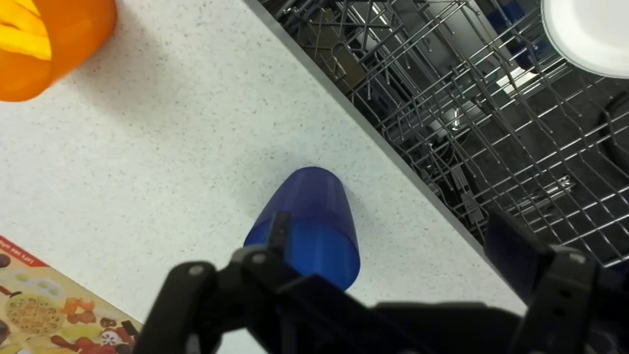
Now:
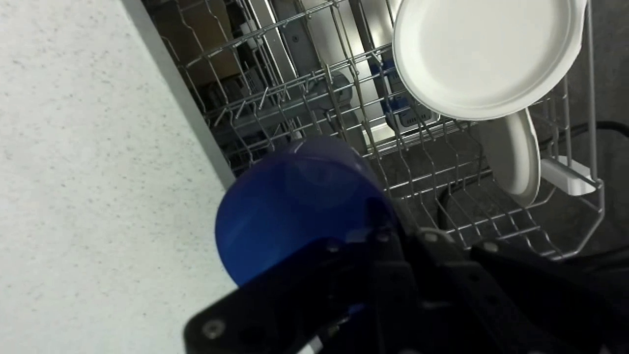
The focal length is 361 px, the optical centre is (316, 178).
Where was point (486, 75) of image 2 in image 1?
out of view
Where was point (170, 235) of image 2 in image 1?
[415, 268]
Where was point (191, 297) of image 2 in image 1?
hidden
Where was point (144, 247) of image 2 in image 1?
[396, 280]
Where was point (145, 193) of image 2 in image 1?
[393, 244]
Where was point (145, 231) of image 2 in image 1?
[396, 269]
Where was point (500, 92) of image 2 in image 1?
out of view
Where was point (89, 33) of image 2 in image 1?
[341, 154]
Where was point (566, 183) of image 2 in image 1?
out of view
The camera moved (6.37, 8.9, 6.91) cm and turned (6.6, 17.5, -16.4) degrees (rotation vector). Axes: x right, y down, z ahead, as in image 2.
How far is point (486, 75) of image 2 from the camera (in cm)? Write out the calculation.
In image 1: out of view, so can't triangulate
Estimated depth: about 37.9 cm
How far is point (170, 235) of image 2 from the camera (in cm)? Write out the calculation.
In image 1: (415, 268)
Lens distortion: small
Without the rotation = (415, 268) rotated by (-6.6, -17.5, 16.4) degrees = (270, 320)
Parallax in x = 270 - 170 = 100 px
Pixels from centre = 270 - 316 = -46 px
Depth = (focal length * move right - pixels from centre * move ahead) / parallax = (361 * 6.37 - (-46) * 6.91) / 100 = (2299.57 - (-317.86)) / 100 = 2617.43 / 100 = 26.2 cm
